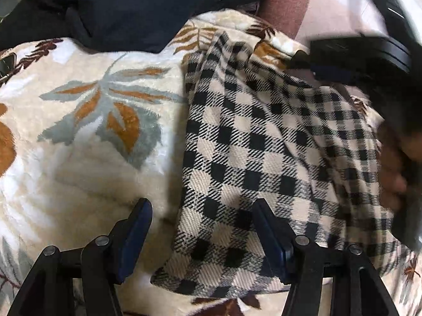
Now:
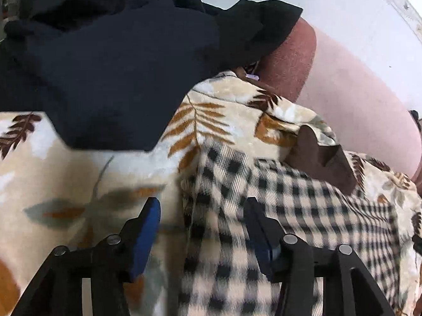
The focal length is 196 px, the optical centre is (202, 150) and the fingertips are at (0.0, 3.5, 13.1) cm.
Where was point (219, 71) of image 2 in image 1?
[221, 8]
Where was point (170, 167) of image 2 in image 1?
[175, 59]
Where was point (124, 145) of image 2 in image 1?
[138, 44]
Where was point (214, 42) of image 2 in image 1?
out of view
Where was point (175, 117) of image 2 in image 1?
[181, 32]
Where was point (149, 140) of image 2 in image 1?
[160, 40]
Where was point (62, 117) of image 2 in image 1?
[85, 25]
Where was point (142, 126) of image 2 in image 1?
[152, 29]
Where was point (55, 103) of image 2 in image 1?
[80, 18]
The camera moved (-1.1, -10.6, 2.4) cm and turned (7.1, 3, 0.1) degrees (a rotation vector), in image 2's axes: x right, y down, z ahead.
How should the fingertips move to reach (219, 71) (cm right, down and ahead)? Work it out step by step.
Same point in image 1: (221, 8)
Lens distortion: too large to triangulate
Estimated depth ≈ 31.2 cm
Right of the camera ≈ 3.0 cm
Down from the camera ≈ -13.4 cm
Offset = (right, down, depth) - fingertips = (3.0, -13.4, 31.2) - (0.0, 3.5, 13.1) = (3.0, -16.9, 18.1) cm
Would closing now pinch that exact spot? no
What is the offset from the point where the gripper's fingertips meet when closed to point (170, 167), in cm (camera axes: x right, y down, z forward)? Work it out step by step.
Same point in image 1: (175, 59)
Lens distortion: too large to triangulate
Estimated depth ≈ 21.8 cm
Right of the camera = (x - centre x) × depth / focal length = (170 - 202) × 21.8 / 196 = -3.6 cm
Down from the camera = (y - centre y) × depth / focal length = (167 - 150) × 21.8 / 196 = 1.9 cm
Offset = (right, down, depth) - fingertips = (-3.6, 1.9, 21.8) - (0.0, 3.5, 13.1) = (-3.6, -1.6, 8.7) cm
Would closing now pinch that exact spot? no
